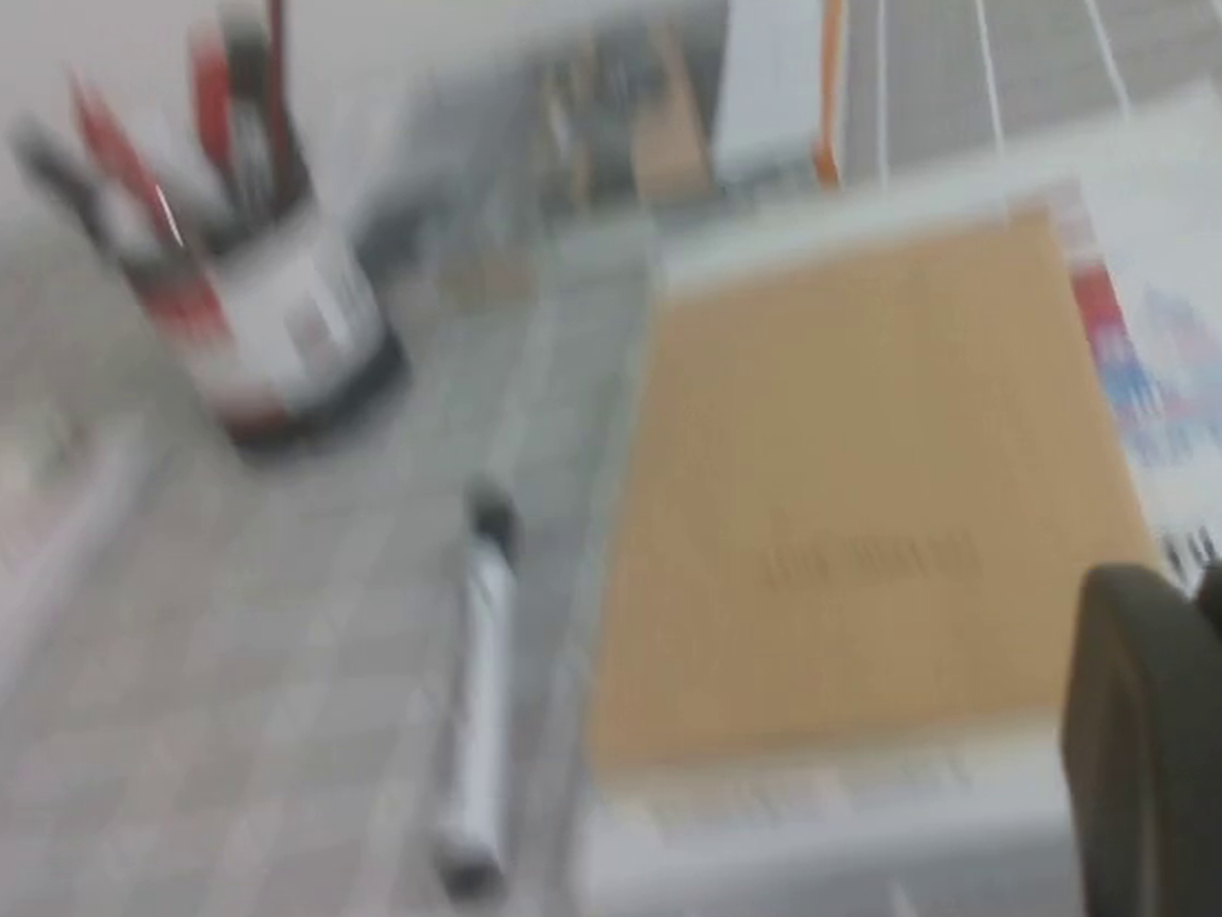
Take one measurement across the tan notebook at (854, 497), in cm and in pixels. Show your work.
Physical size ≈ 14.0 cm
Edge pixels: (616, 543), (1117, 447)
Size in pixels = √((1117 - 616)² + (543 - 447)²) = 510 px
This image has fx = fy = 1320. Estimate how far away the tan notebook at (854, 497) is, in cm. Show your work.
Depth = focal length × physical size / size in pixels = 1320 × 14.0 / 510 = 36.2 cm
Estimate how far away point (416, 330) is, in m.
0.607
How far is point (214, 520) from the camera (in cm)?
54.0
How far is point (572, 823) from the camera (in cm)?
34.8
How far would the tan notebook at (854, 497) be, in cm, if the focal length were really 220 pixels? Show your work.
Depth = focal length × physical size / size in pixels = 220 × 14.0 / 510 = 6.0 cm
